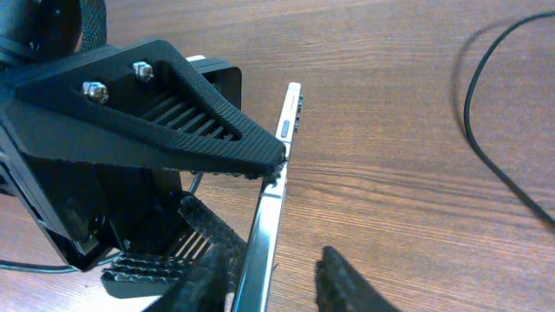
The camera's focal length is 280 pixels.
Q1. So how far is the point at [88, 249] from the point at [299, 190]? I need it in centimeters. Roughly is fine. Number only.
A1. 21

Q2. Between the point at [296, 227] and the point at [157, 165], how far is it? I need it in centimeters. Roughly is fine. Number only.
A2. 23

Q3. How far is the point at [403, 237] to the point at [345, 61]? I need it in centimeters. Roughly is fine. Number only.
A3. 22

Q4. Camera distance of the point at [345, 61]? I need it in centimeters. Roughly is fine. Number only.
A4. 36

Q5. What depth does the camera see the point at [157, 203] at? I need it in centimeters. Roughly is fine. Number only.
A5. 16

